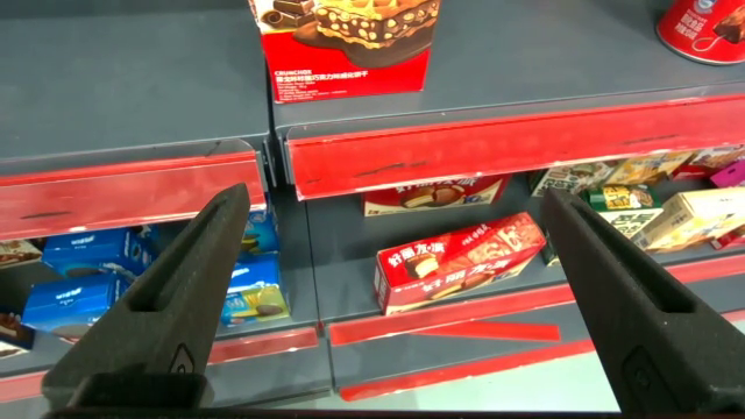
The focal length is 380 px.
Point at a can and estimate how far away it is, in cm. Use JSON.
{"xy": [702, 23], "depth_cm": 24.3}
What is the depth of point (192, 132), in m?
0.220
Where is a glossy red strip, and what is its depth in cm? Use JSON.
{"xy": [355, 162], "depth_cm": 22.6}
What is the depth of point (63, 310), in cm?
40.6
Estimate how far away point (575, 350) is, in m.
0.904
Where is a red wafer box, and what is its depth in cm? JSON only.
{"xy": [448, 263], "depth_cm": 48.0}
